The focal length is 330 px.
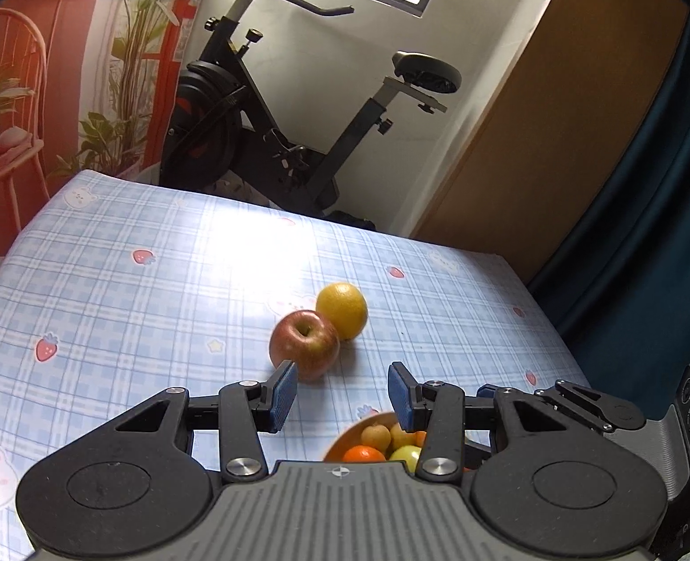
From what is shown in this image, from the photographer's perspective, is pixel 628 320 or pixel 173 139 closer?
pixel 628 320

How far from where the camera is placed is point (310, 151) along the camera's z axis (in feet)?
3.179

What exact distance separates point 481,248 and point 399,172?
0.614 metres

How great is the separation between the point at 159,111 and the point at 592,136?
1122 mm

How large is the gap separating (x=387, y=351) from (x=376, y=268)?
0.472ft

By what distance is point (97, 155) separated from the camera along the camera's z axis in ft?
2.103

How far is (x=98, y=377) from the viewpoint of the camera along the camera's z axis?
0.691ft

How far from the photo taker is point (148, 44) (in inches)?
22.56

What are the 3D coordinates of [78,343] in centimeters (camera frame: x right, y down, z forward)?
(-23.7, 5.3, 22.0)

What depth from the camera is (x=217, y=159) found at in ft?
3.334

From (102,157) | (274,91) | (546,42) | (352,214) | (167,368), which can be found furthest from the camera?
(352,214)

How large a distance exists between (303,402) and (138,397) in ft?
0.474

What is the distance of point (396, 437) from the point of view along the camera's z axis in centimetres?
25.7

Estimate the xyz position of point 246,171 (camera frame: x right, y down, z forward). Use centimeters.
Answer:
(-34.5, -38.2, 108.2)

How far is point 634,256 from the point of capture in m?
0.487

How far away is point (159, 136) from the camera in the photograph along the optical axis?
0.871m

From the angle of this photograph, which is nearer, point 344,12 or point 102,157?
point 102,157

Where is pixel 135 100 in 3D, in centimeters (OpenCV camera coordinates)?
(-56.6, -49.2, 67.0)

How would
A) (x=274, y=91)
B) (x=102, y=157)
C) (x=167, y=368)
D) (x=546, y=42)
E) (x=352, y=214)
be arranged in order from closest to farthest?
1. (x=167, y=368)
2. (x=546, y=42)
3. (x=102, y=157)
4. (x=274, y=91)
5. (x=352, y=214)

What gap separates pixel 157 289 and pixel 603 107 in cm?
80.5

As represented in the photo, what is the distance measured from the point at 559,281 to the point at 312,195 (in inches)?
30.34

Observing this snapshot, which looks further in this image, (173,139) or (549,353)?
(173,139)

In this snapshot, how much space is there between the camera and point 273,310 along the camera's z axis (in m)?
0.343
